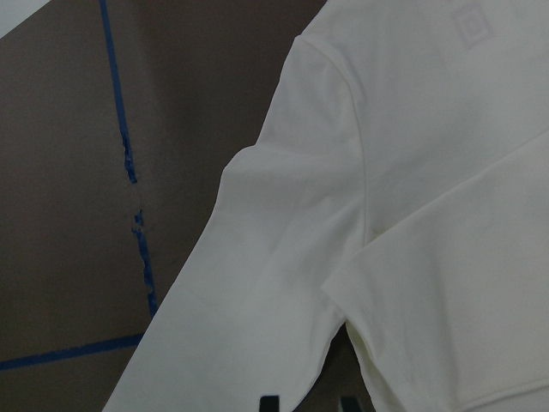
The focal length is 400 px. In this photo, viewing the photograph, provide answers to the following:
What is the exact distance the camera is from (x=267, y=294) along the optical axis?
1.007 feet

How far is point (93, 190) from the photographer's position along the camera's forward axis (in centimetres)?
40.4

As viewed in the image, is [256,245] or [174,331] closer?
[256,245]

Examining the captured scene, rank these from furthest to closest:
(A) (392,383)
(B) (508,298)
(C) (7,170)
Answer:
(C) (7,170) → (A) (392,383) → (B) (508,298)

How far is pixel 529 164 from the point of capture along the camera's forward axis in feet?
0.787

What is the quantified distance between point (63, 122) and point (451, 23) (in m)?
0.389

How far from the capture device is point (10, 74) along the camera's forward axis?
1.591 feet

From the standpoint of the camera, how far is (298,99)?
0.312 m

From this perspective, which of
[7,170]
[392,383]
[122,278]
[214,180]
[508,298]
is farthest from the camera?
[7,170]

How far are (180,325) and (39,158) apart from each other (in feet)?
0.865

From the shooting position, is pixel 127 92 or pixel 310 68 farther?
pixel 127 92

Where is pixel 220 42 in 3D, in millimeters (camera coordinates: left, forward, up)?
(48, 351, 144)

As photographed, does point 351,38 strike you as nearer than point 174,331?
Yes

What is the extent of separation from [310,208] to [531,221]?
14.2 cm

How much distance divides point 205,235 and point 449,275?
0.628 feet

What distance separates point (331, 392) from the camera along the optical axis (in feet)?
0.921

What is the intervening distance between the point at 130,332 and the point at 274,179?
198mm

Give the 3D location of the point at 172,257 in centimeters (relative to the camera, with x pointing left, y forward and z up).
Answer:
(9.1, 35.3, -4.7)

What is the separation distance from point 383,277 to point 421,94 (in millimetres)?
127

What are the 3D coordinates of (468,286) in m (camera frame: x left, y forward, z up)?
(-0.121, 0.247, -0.051)

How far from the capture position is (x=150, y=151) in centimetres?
37.5

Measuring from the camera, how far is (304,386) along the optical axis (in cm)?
28.4

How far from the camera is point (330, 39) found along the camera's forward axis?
1.002 feet
